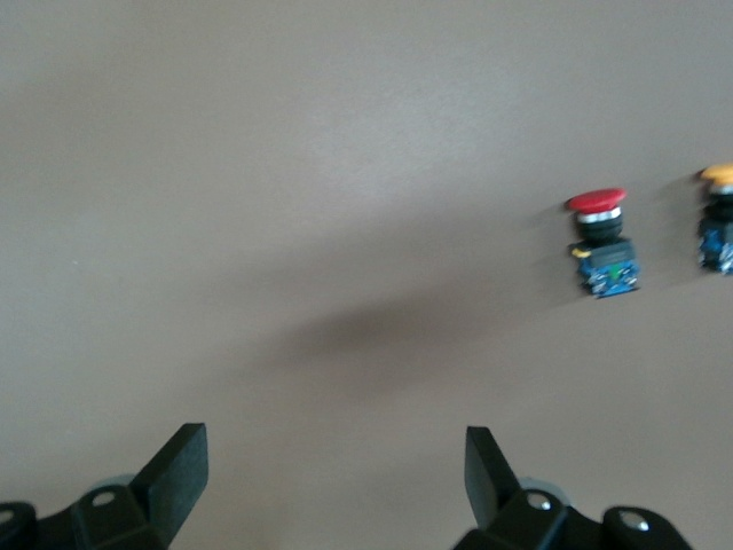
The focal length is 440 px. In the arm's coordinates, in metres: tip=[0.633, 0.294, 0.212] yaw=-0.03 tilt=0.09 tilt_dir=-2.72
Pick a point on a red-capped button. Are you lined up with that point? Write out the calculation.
Red-capped button: at (601, 241)
Spot straight below the gripper: (374, 308)
Offset right in the picture ≈ 0.173 m
Offset up in the picture ≈ 0.058 m
Picture right, in the arm's axes = (cos(yaw), sin(yaw)) = (cos(-0.03), sin(-0.03)) = (1.000, -0.030)
Picture up, in the arm's axes = (-sin(yaw), cos(yaw)) = (0.030, 1.000)
Move = offset right * picture right + offset up * picture up = 0.173 * (1.000, -0.030) + 0.058 * (0.030, 1.000) = (0.175, 0.053) m
New position = tip + move = (0.633, 0.294) + (0.175, 0.053) = (0.808, 0.347) m
Length of the move = sqrt(0.175^2 + 0.053^2) = 0.183 m
Lined up (within 0.02 m)? 0.183 >= 0.02, so no
